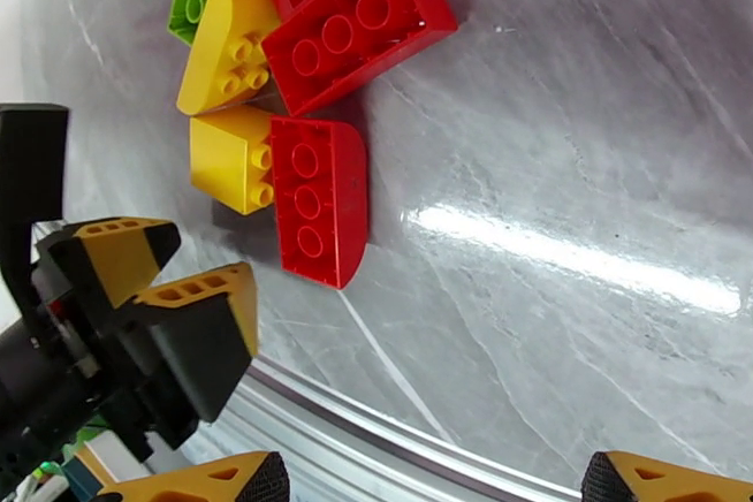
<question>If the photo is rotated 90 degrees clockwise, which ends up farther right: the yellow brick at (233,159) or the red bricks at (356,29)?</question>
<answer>The red bricks</answer>
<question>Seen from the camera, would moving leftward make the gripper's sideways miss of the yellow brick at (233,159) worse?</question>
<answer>No</answer>
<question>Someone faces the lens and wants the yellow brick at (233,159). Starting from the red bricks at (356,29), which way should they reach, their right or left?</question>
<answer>Right</answer>
